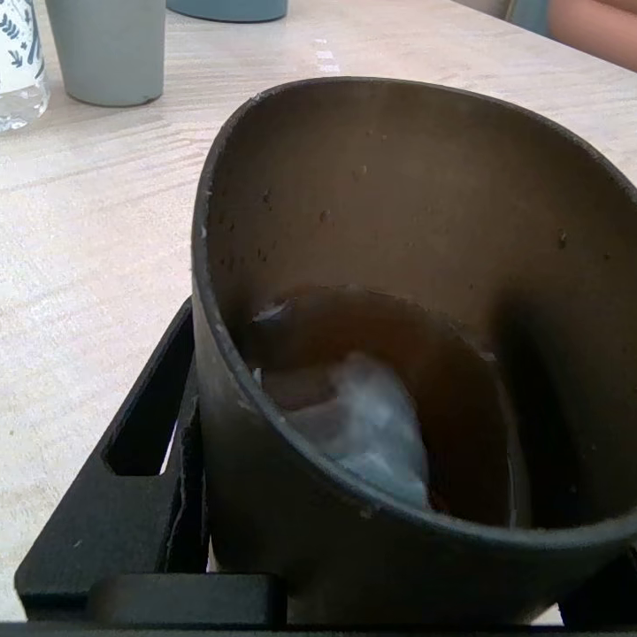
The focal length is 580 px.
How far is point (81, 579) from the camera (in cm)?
6.7
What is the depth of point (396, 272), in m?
0.128
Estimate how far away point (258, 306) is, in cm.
12.1
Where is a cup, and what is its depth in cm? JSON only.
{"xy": [106, 29], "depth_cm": 34.8}
